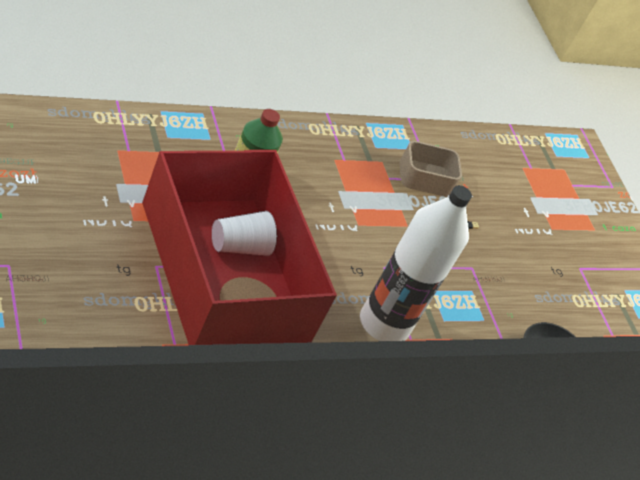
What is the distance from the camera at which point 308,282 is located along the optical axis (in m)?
2.006

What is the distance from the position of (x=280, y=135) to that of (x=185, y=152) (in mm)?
188

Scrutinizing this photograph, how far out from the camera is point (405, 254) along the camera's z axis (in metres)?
1.949

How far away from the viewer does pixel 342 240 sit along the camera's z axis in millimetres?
2189

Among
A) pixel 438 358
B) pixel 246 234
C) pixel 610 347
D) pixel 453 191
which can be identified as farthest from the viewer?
pixel 246 234

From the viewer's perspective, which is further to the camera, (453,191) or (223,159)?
(223,159)

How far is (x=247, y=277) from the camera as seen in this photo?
6.750 feet

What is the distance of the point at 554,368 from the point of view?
1366mm

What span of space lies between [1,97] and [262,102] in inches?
48.43

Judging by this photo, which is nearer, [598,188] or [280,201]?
[280,201]

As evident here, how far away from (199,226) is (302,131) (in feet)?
1.120

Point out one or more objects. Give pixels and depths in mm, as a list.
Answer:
- bottle (417,267): 1942 mm
- cup (245,234): 2037 mm

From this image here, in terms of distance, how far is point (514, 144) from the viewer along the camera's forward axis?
2524mm

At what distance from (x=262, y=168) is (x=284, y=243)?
135 mm

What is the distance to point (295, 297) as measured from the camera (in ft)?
6.240

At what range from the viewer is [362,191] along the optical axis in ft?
7.504

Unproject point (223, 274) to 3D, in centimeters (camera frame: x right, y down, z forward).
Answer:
(-15.2, 5.4, 204.5)

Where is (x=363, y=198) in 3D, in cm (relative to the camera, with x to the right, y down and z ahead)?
(7.6, -7.3, 227.6)
